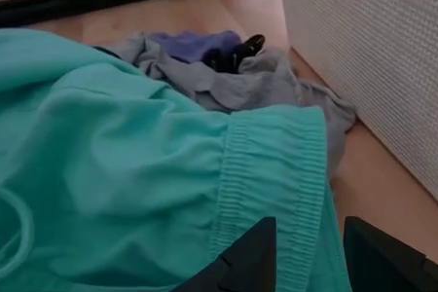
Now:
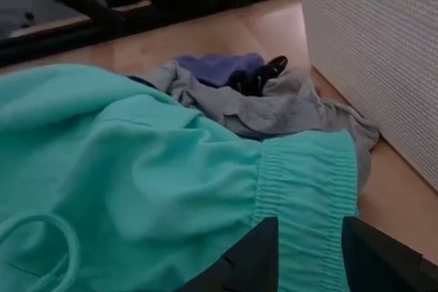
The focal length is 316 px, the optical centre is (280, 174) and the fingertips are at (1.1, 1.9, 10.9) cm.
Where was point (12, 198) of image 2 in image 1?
out of view
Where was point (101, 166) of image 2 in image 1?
[57, 137]
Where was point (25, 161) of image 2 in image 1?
out of view
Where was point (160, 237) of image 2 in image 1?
[120, 213]
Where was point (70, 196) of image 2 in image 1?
[23, 168]
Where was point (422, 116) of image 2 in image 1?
[398, 96]
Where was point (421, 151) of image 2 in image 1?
[396, 131]
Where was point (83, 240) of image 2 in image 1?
[37, 217]
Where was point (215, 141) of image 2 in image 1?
[179, 112]
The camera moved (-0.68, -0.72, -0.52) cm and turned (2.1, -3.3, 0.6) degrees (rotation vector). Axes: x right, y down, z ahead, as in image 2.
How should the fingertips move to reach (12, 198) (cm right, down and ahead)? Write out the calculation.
Match in image 1: out of view, so can't triangulate
Depth by eye: about 17.9 cm
Right of the camera: about -15.4 cm
Down from the camera: about 1.3 cm
From the fingertips = (right, down, depth) - fingertips = (-15.4, 1.3, 17.9) - (1.1, 1.9, 10.9) = (-16.5, -0.6, 7.0) cm
Is that point where the fingertips would close? no
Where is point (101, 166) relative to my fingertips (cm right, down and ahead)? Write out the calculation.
Match in image 1: (57, 137)
Lens distortion: small, but the shift is too small to rely on once the turn is undone
Depth by eye: about 16.9 cm
Right of the camera = (x - centre x) * depth / focal length = (101 - 280) * 16.9 / 316 = -9.6 cm
Down from the camera = (y - centre y) * depth / focal length = (166 - 174) * 16.9 / 316 = -0.4 cm
From the fingertips = (right, down, depth) - fingertips = (-9.6, -0.4, 16.9) - (1.1, 1.9, 10.9) = (-10.7, -2.3, 6.0) cm
Is that point where the fingertips would close? no
